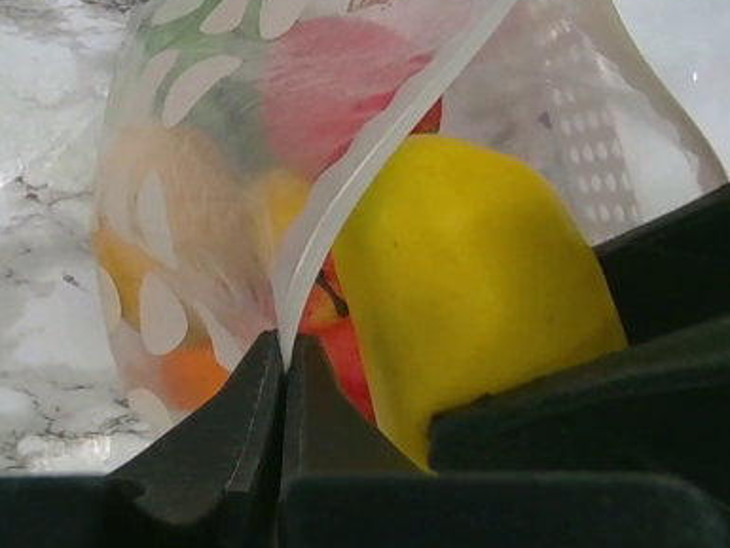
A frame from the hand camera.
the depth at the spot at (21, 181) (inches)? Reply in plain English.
In camera coordinates, the spot at (21, 181) has a depth of 13.8 in.
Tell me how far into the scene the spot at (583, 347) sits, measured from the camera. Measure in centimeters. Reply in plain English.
Measured from the camera, the spot at (583, 347) is 15.1 cm away.
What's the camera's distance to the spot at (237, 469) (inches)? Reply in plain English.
From the viewpoint of this photo, the spot at (237, 469) is 3.1 in away.
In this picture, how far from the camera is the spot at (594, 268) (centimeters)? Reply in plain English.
The camera sees the spot at (594, 268) at a depth of 16.4 cm.
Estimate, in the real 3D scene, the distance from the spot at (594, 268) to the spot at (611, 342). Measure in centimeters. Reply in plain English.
The vector from the spot at (594, 268) to the spot at (611, 342) has a length of 1.7 cm.
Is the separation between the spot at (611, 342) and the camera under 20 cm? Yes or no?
Yes.
